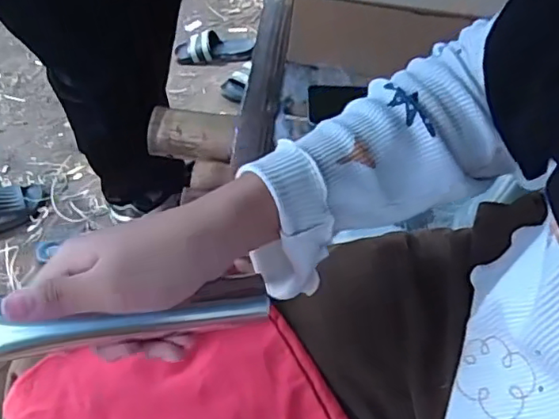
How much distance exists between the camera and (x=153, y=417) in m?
0.406

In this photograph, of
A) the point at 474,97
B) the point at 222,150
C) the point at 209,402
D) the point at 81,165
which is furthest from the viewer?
the point at 81,165

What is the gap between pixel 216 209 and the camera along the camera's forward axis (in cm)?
31.6

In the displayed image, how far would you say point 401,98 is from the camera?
0.358 meters

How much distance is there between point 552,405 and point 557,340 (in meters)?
0.045

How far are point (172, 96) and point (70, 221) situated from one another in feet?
1.549

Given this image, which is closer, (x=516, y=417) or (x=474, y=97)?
(x=516, y=417)

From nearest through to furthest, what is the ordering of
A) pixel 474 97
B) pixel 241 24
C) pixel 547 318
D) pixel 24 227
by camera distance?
pixel 547 318 < pixel 474 97 < pixel 24 227 < pixel 241 24

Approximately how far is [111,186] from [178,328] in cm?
80.4

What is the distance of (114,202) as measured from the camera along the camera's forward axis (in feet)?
3.714

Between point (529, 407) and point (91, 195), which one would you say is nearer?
point (529, 407)

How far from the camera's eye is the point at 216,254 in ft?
1.037

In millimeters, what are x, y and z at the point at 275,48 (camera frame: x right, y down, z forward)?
(-7, -205, 734)

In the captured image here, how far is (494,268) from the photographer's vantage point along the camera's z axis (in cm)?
40.1

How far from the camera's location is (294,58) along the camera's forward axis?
735 mm

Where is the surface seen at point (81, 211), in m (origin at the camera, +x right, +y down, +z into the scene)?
(-0.463, 0.004, 1.286)

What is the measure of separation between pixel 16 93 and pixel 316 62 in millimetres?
1183

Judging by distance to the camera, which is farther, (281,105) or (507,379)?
(281,105)

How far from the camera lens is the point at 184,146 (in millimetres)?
684

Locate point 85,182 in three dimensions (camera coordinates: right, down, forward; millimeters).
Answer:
(-474, -66, 1343)

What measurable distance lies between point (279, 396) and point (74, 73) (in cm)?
61.1

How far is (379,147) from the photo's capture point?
34.8 centimetres
